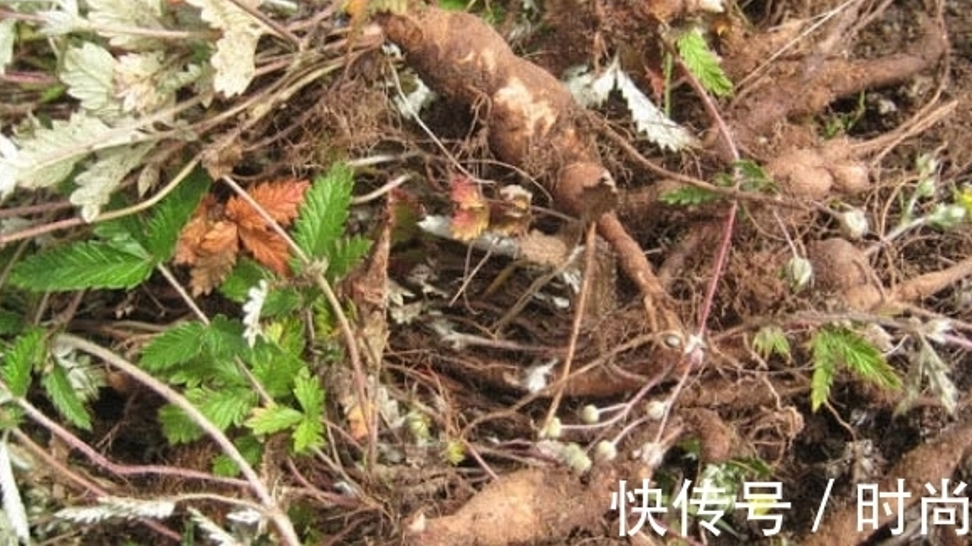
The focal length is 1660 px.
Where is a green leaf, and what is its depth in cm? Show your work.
Pixel: (81, 267)
Endpoints: (12, 273), (153, 264)
Span in the image = sqrt((153 - 12)**2 + (273 - 264)**2) = 141 px
Real span ~ 2.9 cm
Depth = focal length * real span / span in the image = 1660 * 2.9 / 141 = 34.1 cm
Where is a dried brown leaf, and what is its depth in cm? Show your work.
Pixel: (269, 202)
Endpoints: (225, 215), (308, 187)
Span in the image = sqrt((308 - 225)**2 + (215 - 187)**2) = 88 px
Real span ~ 1.8 cm
Depth = focal length * real span / span in the image = 1660 * 1.8 / 88 = 34.0 cm
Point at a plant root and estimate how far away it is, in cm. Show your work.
Pixel: (526, 125)
Endpoints: (418, 7), (680, 330)
Span in the image = sqrt((680 - 418)**2 + (330 - 7)**2) = 416 px
Real span ~ 8.9 cm
Depth = focal length * real span / span in the image = 1660 * 8.9 / 416 = 35.5 cm
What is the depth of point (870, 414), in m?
0.370
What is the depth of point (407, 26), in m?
0.346
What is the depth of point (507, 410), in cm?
35.7
